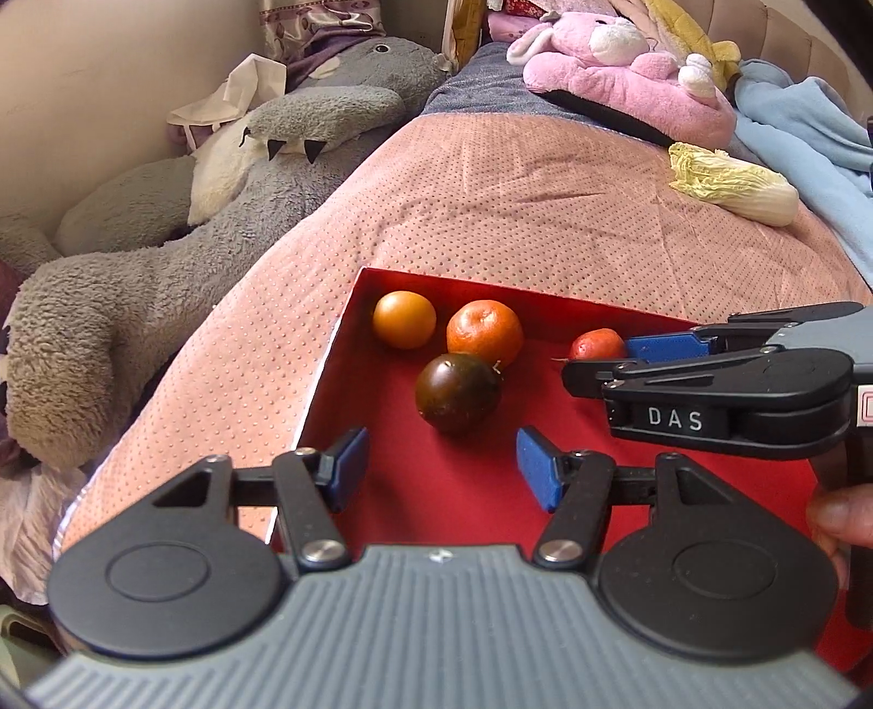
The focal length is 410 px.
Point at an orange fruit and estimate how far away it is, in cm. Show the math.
Location: (486, 331)
Endpoints: (450, 319), (523, 342)
Apparent span = √((523 − 450)² + (342 − 319)²) = 77 px
Real span ≈ 3.9 cm
Depth = focal length × real span / apparent span = 410 × 3.9 / 77 = 20.8 cm
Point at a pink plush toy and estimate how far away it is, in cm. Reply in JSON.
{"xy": [598, 58], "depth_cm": 50.4}
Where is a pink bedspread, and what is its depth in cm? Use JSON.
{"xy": [552, 205], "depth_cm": 34.7}
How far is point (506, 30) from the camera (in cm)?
92.3
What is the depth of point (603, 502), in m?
0.07
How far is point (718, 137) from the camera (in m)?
0.46
